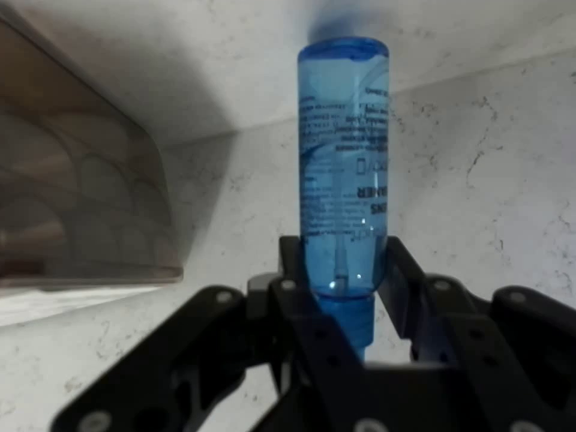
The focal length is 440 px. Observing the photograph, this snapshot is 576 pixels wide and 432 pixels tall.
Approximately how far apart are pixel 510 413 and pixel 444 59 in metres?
0.176

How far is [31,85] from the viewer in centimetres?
12.0

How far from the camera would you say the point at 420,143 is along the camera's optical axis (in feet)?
0.766

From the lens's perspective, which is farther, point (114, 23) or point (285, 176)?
point (285, 176)

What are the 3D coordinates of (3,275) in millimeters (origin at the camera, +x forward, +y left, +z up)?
(96, 65, -14)

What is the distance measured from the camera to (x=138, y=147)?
0.637 ft

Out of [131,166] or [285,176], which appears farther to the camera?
[285,176]

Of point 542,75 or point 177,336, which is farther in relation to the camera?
point 542,75

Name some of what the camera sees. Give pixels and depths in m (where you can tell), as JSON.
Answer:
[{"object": "brown see-through container", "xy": [74, 198]}, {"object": "slender blue bottle", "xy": [343, 150], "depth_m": 0.146}]

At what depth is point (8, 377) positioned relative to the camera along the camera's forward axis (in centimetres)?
22.8

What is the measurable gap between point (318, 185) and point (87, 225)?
0.076 metres

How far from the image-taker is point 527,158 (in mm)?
228

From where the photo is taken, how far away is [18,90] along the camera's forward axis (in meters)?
0.113

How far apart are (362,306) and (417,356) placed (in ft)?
0.082

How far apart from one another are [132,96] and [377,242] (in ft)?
0.371

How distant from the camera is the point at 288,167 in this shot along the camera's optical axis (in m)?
0.236

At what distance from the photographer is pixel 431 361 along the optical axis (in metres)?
0.112

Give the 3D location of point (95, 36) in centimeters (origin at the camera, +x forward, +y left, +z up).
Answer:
(13.4, 6.0, 5.6)
